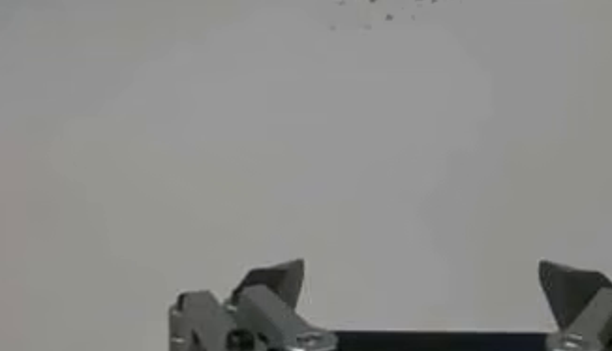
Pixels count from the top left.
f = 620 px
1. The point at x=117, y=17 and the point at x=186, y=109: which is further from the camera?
the point at x=117, y=17
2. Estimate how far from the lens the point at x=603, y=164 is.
roughly 13.4 inches
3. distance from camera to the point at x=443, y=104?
roughly 16.3 inches
